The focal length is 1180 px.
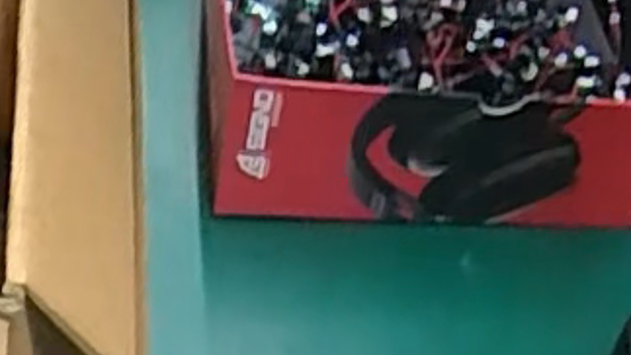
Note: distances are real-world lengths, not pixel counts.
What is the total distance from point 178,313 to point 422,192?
0.128 metres

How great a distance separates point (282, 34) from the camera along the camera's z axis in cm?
57.9

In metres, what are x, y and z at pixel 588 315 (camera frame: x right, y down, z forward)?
(0.126, 0.064, 0.556)

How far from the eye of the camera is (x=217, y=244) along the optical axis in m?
0.580

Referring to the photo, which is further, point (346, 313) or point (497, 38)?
point (497, 38)

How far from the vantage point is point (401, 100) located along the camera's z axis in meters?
0.514

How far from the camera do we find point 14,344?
475mm

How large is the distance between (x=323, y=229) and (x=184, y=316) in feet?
0.272

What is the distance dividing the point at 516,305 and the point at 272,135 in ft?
0.470

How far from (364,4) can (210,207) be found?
12.8 cm

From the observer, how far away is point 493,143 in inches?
21.22

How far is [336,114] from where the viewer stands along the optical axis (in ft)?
1.706

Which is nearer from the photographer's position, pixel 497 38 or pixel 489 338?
pixel 489 338

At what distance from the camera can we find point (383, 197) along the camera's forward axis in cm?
56.6

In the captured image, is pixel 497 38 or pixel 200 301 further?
pixel 497 38

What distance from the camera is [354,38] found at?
59.5 cm

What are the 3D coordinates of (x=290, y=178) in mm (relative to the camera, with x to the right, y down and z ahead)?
(-12, 0, 555)

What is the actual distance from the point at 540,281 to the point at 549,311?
0.017 metres

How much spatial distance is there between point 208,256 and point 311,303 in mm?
56

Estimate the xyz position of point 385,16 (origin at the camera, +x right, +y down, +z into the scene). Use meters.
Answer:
(0.035, -0.081, 0.599)

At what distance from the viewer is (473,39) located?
62.0 centimetres
